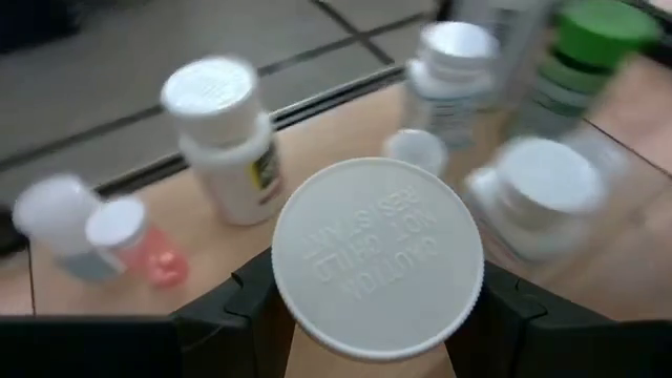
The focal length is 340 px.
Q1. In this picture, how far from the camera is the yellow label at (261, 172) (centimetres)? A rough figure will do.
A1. 19 centimetres

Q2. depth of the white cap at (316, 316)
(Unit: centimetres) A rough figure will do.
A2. 6 centimetres

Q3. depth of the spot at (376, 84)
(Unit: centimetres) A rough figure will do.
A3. 32 centimetres

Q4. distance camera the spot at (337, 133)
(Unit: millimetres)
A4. 269 millimetres

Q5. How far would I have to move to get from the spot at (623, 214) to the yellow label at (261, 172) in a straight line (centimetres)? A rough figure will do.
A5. 29 centimetres

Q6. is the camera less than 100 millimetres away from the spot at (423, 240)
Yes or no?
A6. yes

